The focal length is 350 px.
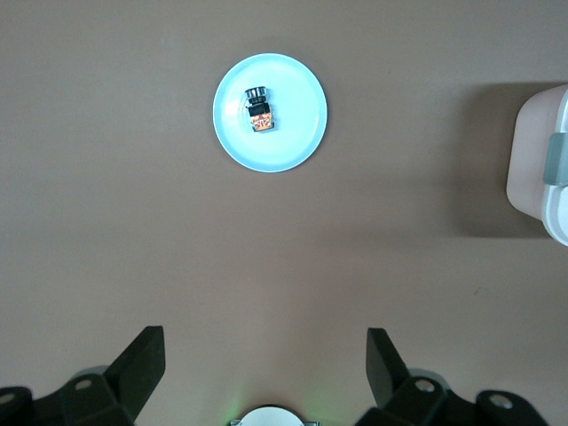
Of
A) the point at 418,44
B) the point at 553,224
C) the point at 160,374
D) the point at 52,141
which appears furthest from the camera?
the point at 52,141

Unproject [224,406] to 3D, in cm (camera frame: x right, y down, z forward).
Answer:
(-13.0, 39.5, 71.0)

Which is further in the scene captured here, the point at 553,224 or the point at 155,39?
the point at 155,39

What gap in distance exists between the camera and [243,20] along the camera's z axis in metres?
0.542

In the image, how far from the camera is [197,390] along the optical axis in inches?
27.70

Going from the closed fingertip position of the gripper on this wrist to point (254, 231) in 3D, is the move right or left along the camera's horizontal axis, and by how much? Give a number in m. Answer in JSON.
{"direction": "left", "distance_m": 0.048}

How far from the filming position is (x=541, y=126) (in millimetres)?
472

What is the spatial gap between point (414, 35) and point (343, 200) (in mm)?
283

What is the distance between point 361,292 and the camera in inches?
25.20

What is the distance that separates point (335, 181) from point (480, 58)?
0.299 metres

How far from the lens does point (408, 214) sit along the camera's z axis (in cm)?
60.3

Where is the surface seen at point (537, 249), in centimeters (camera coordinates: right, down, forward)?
(44.7, 5.9, 60.9)

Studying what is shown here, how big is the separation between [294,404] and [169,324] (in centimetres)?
30.3

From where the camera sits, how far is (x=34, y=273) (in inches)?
25.84

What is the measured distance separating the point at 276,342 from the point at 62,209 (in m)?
0.470

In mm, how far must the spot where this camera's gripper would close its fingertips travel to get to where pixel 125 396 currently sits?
66

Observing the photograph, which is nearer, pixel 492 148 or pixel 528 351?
pixel 492 148

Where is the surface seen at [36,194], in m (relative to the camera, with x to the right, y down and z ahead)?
(-0.455, -0.040, 0.620)

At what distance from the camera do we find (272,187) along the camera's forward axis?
0.601 m

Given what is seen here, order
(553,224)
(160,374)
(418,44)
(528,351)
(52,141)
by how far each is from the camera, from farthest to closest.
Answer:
(528,351)
(52,141)
(418,44)
(553,224)
(160,374)

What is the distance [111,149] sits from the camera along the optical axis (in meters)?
0.596

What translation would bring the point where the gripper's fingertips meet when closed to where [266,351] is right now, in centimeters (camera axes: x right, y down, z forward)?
(-2.9, 20.2, 51.2)

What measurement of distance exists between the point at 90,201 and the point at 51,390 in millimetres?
429

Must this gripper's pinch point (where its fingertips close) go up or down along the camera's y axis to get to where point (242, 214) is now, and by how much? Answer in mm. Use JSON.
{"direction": "up", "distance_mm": 67}

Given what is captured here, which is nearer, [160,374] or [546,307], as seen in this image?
[160,374]

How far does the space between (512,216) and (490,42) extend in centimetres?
29.0

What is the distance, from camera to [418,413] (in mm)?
91
